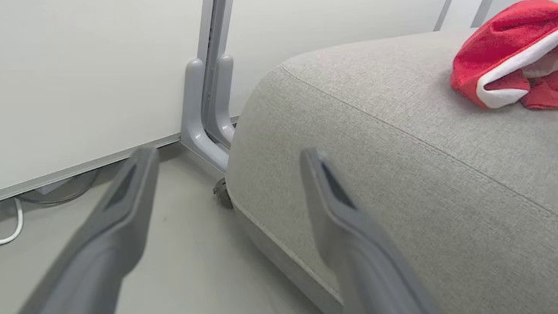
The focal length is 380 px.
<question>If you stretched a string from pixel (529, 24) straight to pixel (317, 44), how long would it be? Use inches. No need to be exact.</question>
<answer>25 inches.</answer>
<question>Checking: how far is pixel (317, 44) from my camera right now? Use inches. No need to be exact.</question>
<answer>38 inches.</answer>
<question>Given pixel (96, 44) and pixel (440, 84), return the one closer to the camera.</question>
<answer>Pixel (440, 84).</answer>
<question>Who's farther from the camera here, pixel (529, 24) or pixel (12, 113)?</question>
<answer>Pixel (12, 113).</answer>
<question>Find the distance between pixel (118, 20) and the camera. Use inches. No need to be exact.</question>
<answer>21 inches.</answer>
